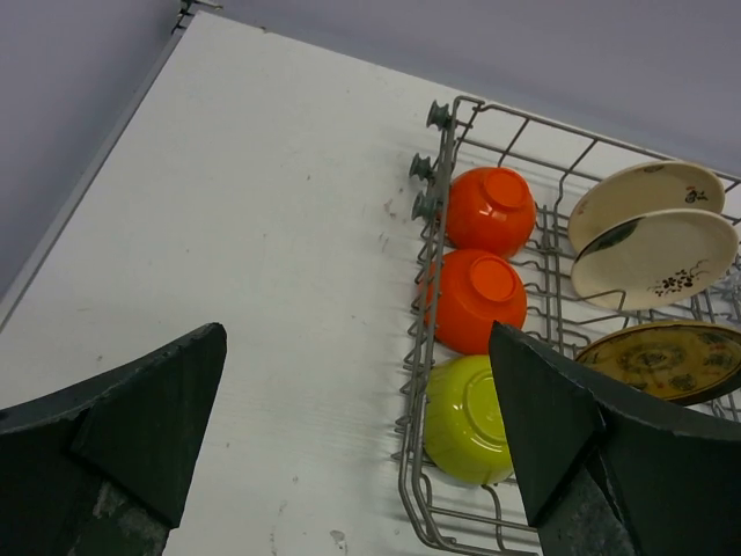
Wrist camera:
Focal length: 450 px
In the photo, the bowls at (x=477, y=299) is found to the right of the gripper.
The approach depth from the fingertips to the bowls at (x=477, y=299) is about 0.179 m.
